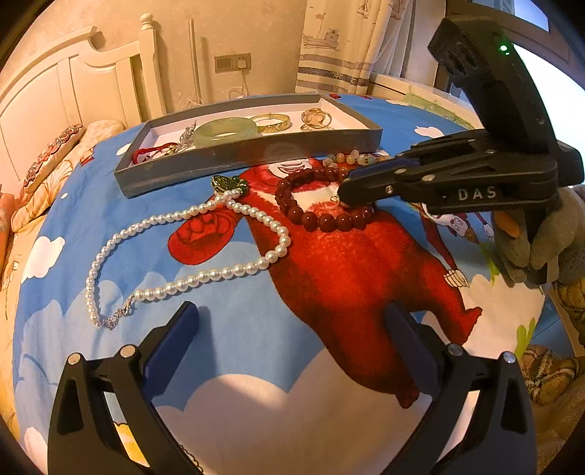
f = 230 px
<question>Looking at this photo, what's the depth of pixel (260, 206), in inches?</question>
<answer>6.8</answer>
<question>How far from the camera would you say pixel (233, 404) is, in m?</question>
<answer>0.083</answer>
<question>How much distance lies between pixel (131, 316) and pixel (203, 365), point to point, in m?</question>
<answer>0.057</answer>
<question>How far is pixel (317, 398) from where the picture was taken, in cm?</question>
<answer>8.7</answer>
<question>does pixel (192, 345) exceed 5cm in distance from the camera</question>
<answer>yes</answer>
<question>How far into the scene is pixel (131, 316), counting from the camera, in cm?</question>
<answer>10.6</answer>
